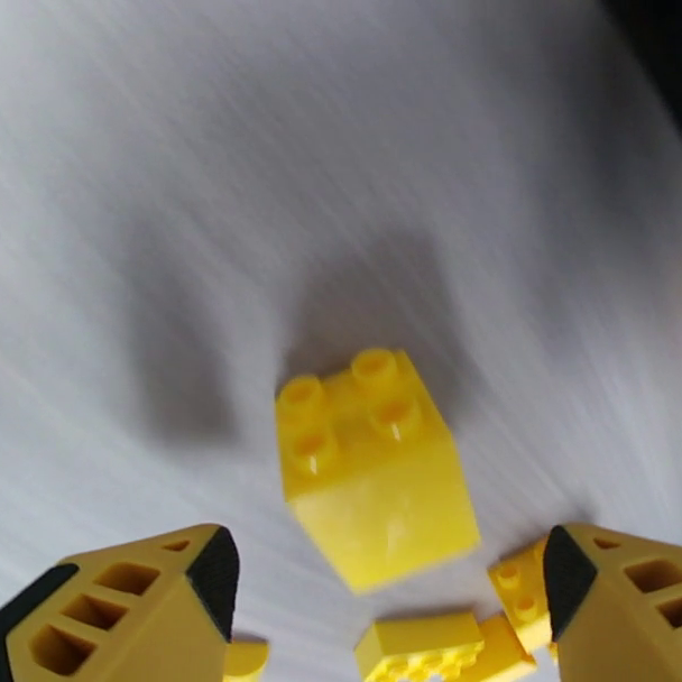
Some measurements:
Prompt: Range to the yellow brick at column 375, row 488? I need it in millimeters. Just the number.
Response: 81

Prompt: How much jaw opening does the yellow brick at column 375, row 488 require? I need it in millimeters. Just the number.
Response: 31

